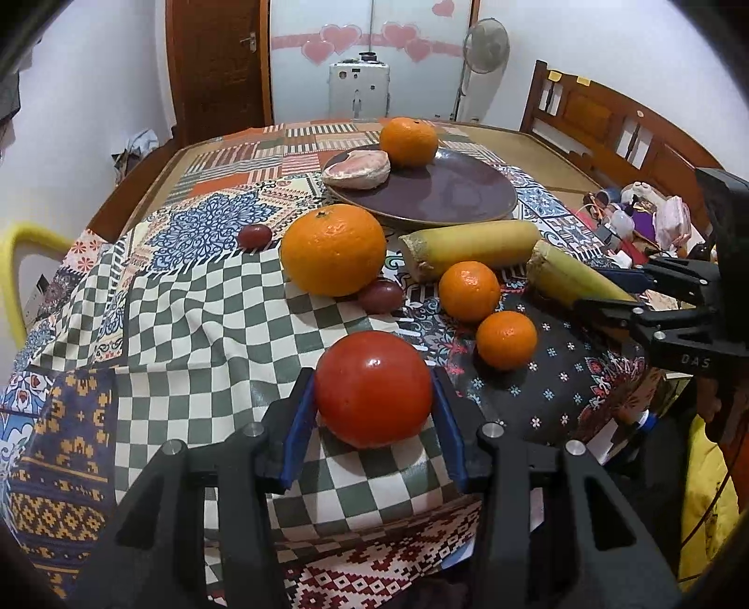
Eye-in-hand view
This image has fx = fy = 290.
Width across the red tomato, please. Say it as you would aloud. Four centimetres
Estimate the camera's range to the dark purple plate. Say it as you would aloud. Twenty-eight centimetres
Figure out whether the red tomato or the small dark red fruit at column 253, row 235 is nearer the camera. The red tomato
How far apart are the red tomato at column 373, row 383 and the small dark red fruit at column 253, row 235 in real space, point to point? Say it as you would aloud. Seventeen centimetres
